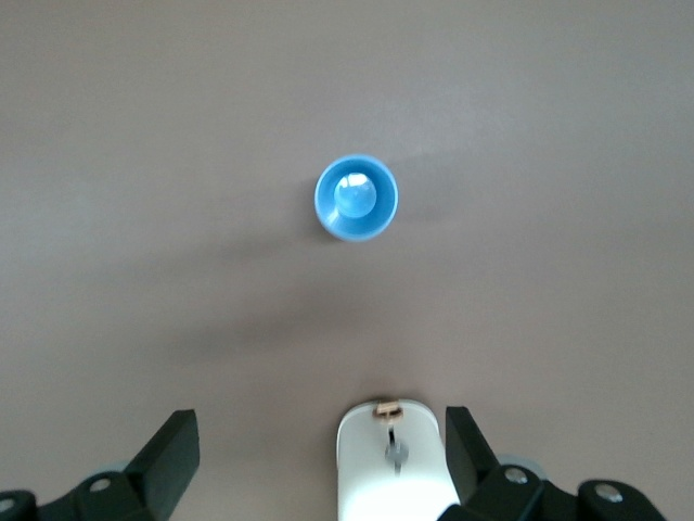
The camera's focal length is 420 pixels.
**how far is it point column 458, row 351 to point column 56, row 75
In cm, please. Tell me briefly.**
I'd say 59.8 cm.

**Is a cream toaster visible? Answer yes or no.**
yes

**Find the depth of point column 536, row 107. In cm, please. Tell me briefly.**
49.3 cm from the camera.

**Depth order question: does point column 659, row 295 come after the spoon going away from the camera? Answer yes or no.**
I don't see any spoon in this image.

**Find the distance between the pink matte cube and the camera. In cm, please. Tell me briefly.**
There isn't a pink matte cube in this view.

